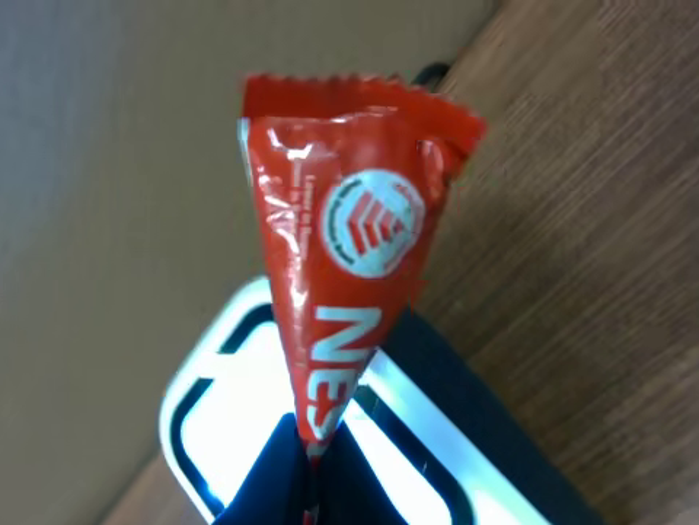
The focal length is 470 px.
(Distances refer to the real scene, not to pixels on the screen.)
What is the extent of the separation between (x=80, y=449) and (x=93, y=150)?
0.664ft

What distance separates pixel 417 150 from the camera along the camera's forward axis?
60 mm

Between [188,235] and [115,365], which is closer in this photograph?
[188,235]

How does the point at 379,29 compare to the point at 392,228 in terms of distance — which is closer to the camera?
the point at 392,228

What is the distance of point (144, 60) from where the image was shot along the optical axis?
148mm

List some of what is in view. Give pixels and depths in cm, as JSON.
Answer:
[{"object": "white scanner", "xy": [201, 423], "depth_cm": 16.3}]

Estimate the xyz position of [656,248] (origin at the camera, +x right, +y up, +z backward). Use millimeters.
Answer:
(103, 5, -166)

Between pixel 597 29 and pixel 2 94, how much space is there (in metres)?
0.212

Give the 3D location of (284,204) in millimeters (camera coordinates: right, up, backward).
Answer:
(-9, 8, -64)

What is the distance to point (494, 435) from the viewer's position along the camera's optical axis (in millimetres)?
143

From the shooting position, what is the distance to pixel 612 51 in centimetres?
18.6

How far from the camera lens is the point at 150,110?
16.0cm

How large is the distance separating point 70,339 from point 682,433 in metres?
0.240

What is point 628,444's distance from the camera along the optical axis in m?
0.160

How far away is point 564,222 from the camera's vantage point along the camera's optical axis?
0.185 meters

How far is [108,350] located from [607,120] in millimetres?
242

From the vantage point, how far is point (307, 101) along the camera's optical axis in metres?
0.061

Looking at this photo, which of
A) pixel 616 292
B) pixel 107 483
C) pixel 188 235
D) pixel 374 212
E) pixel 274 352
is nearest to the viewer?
pixel 374 212
